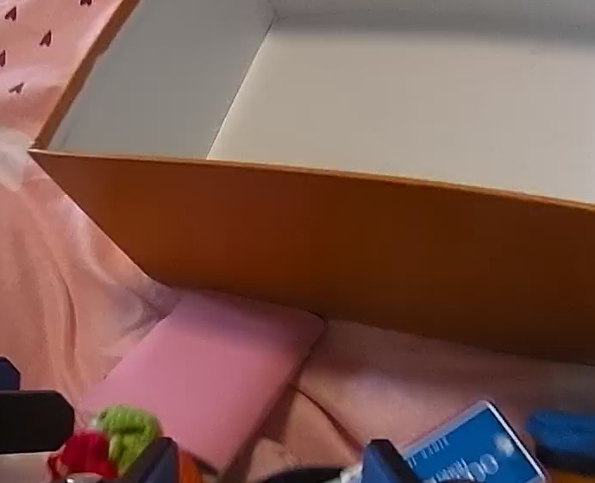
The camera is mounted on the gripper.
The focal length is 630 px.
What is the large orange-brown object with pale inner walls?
It is an open box.
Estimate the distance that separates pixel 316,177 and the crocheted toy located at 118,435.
Roughly 10.7 cm in a straight line.
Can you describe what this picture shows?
An open box sits on pink fabric, with a few small items lying in front of it and dark gripper parts at the edge of the view.
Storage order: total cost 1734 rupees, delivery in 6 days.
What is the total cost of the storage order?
1734 rupees
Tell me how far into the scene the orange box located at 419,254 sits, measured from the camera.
I'd say 22.4 cm.
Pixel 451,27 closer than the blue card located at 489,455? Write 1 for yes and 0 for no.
0
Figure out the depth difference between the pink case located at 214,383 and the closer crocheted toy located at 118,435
Just about 7.7 cm.
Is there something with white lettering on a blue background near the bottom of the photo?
Yes, there is.
